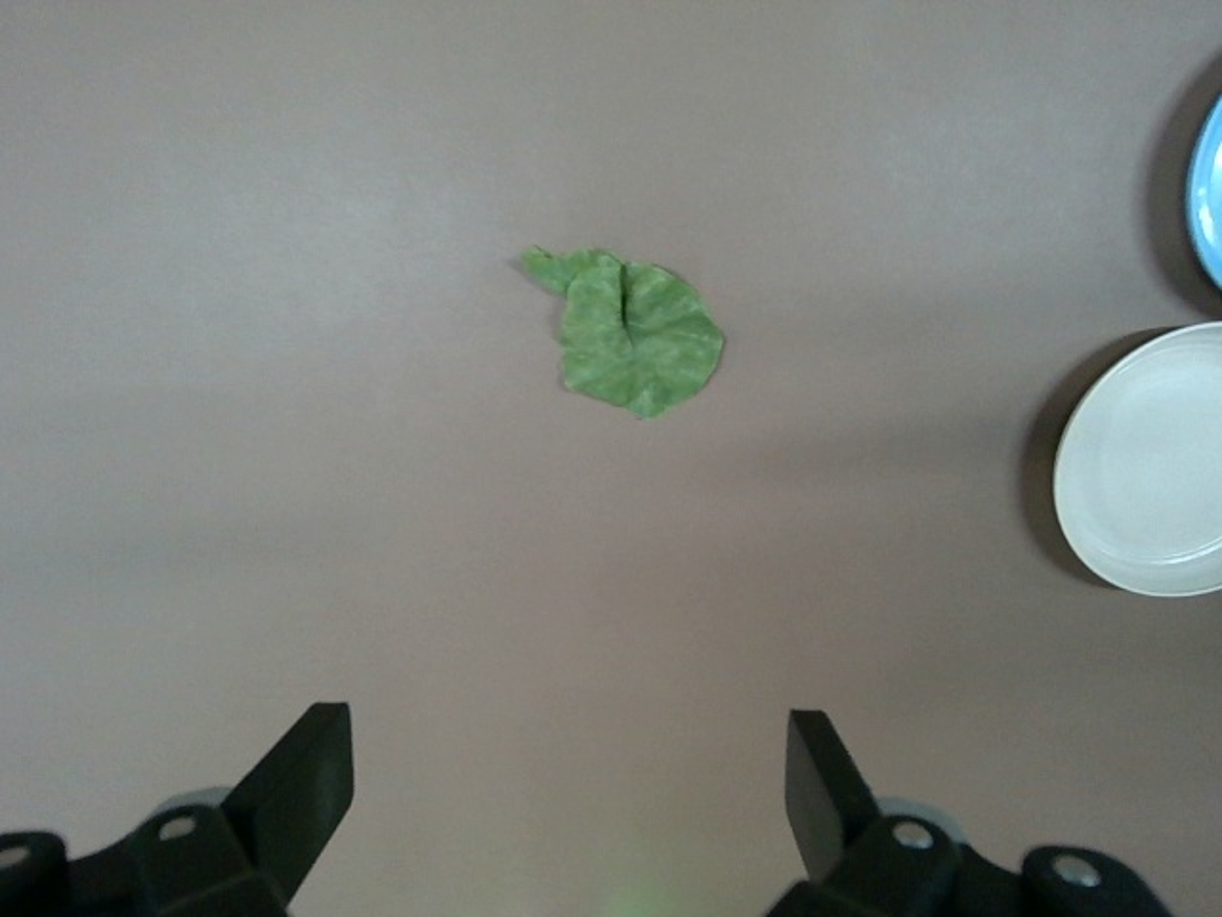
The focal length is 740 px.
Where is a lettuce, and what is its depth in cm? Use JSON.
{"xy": [631, 331], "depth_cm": 51.0}
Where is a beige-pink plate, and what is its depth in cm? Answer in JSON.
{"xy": [1146, 459], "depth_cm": 52.6}
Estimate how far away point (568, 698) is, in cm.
59.0
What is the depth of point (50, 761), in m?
0.61
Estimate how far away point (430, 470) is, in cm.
54.2
